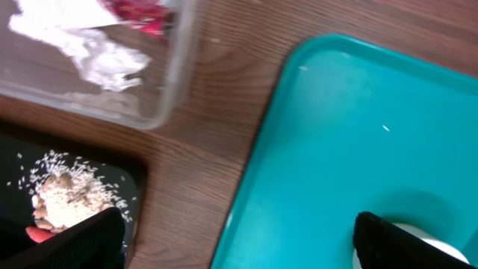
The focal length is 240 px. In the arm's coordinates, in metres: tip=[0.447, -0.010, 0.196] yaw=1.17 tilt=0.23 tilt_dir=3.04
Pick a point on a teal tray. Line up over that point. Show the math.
Teal tray: at (366, 146)
Where the gripper would land: (251, 124)
Offset right in the picture ≈ 0.133 m
Offset up in the picture ≈ -0.023 m
Picture right, in the arm's axes = (cos(yaw), sin(yaw)) = (cos(1.17), sin(1.17)) = (0.390, 0.921)
Picture up, in the arm's axes = (-sin(yaw), cos(yaw)) = (-0.921, 0.390)
Move = offset right × picture right + offset up × picture up = 0.133 × (0.390, 0.921) + (-0.023) × (-0.921, 0.390) = (0.073, 0.114) m
New position = tip + move = (0.447, -0.010) + (0.073, 0.114) = (0.520, 0.104) m
Distance to move = √(0.073² + 0.114²) = 0.135 m
Lined up before moving (within 0.02 m)? 0.135 ≥ 0.02, so no
